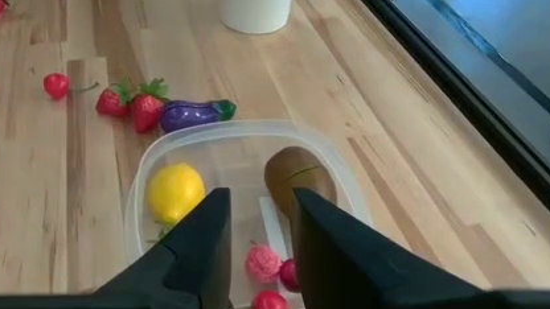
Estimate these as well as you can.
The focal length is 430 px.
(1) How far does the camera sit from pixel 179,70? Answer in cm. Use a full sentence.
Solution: Along the camera's viewing axis, pixel 179,70 is 47.9 cm out.
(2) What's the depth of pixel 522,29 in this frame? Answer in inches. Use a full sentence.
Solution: From the lens, pixel 522,29 is about 102.6 in away.
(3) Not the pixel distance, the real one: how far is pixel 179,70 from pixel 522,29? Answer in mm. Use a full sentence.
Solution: A string stretched from pixel 179,70 to pixel 522,29 would measure 2697 mm.
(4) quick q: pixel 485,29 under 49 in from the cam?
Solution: Nope.
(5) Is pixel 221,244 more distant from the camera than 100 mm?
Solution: Nope.
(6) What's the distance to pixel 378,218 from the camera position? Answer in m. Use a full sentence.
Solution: Looking through the camera, pixel 378,218 is about 0.382 m away.
